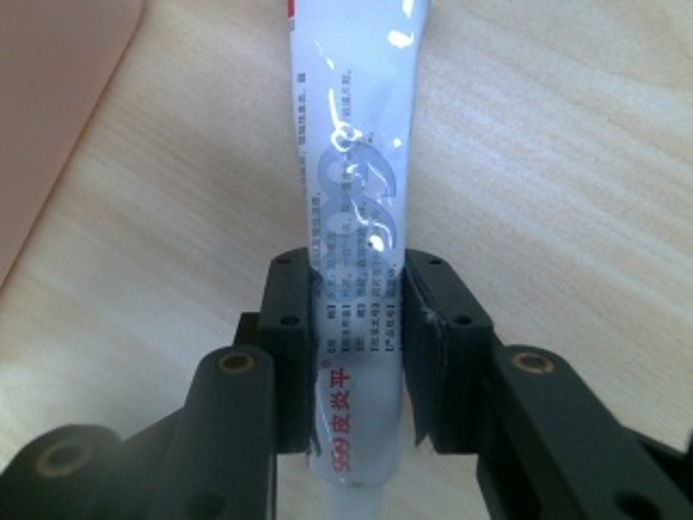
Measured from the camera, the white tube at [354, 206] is 0.09 m away.
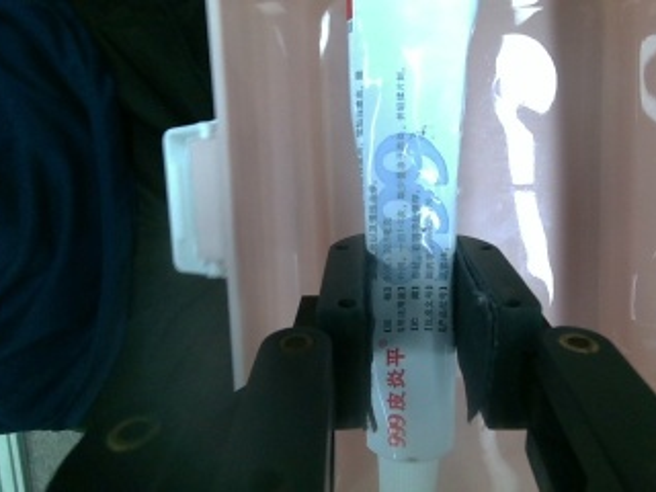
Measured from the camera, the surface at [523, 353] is 0.07 m away.
